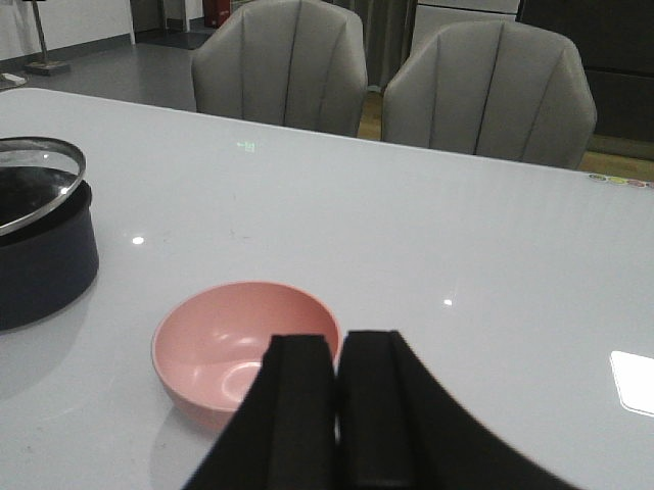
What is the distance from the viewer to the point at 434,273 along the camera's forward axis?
21.75 inches

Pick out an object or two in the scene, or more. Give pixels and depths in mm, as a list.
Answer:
- bowl (245,346): 409 mm

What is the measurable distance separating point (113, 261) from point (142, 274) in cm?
3.9

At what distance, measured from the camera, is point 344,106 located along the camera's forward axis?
126.8 centimetres

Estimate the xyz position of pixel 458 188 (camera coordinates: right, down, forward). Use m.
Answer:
(0.200, -0.067, 0.752)

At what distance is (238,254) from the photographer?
0.559 metres

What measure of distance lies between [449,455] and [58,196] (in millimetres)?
453

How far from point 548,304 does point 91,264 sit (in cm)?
45.4

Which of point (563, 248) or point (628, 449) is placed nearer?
point (628, 449)

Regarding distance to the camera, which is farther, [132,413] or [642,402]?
[642,402]

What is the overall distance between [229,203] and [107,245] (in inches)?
6.49

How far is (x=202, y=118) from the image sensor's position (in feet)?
3.120

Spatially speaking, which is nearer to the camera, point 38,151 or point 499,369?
point 499,369

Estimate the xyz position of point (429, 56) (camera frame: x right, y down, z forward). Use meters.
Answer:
(0.252, -0.422, 1.208)

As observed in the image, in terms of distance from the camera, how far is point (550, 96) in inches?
45.17

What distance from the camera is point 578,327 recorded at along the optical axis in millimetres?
489

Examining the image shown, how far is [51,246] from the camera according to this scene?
41.5cm

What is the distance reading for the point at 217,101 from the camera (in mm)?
1366
